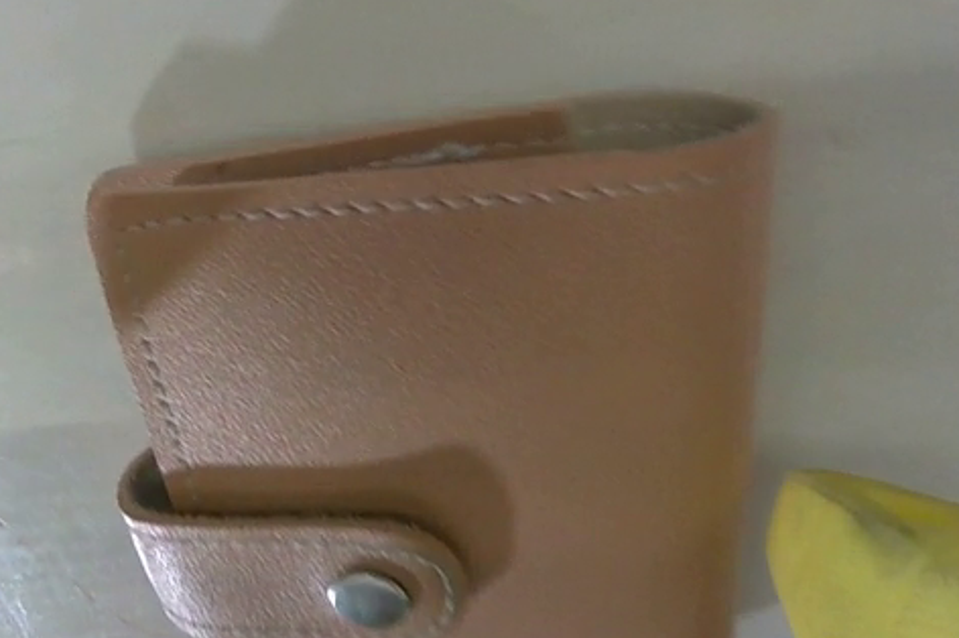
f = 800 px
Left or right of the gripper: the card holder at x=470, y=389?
Right
